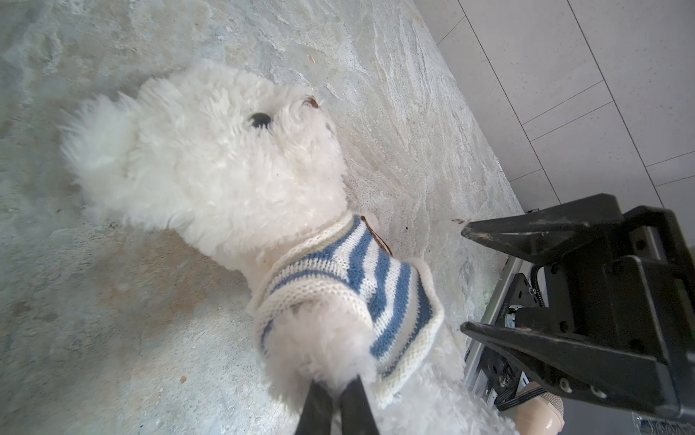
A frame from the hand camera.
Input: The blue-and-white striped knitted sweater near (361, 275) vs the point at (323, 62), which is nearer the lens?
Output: the blue-and-white striped knitted sweater near (361, 275)
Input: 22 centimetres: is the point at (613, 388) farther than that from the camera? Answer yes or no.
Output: no
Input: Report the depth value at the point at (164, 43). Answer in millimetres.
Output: 210 millimetres
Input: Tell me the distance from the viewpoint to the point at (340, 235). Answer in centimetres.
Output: 13.7 centimetres
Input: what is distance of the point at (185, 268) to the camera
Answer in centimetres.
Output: 18.0 centimetres
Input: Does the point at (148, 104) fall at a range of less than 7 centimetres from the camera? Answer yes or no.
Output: no
